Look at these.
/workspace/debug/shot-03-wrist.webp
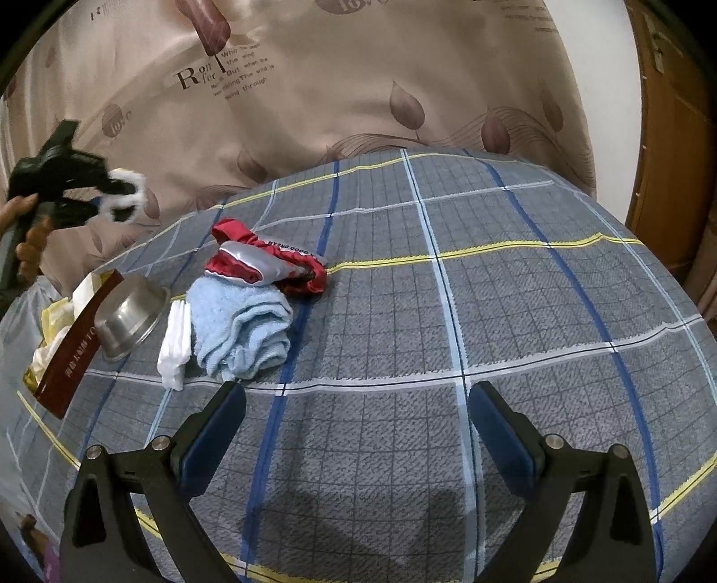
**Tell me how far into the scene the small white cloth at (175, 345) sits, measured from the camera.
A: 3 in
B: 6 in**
B

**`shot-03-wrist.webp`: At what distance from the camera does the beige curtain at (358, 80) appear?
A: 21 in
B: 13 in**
B

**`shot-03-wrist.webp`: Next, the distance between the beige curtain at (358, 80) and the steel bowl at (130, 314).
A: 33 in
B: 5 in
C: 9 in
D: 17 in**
D

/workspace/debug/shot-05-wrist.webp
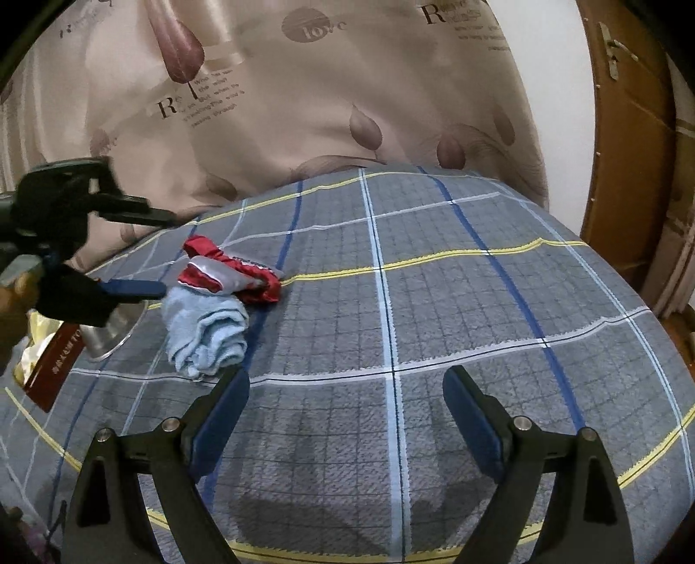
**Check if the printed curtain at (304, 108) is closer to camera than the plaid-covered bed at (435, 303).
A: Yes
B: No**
B

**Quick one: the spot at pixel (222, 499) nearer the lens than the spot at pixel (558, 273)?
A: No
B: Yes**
B

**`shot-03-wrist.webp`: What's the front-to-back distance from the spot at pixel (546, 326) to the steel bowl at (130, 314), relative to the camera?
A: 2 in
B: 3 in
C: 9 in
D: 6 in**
B

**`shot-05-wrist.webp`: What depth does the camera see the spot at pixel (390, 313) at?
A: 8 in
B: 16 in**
A

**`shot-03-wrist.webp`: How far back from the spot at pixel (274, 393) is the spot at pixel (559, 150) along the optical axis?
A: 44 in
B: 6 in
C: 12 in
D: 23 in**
B

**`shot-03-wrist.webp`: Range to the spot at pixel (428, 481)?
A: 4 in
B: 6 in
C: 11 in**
A

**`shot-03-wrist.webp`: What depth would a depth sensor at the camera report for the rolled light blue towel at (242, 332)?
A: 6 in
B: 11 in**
A

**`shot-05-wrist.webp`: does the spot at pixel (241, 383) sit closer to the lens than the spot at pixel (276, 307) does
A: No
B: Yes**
B

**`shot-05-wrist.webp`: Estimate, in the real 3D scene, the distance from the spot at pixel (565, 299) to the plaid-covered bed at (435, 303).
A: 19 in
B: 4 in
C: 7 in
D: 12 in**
B

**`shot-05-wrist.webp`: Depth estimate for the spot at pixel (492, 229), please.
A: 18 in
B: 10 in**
B

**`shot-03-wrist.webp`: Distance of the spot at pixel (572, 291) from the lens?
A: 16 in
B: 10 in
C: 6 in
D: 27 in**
C

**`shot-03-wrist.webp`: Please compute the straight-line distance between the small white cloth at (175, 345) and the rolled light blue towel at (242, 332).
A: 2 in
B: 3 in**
A

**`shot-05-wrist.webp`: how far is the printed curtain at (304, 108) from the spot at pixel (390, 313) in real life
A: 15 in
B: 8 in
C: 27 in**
A

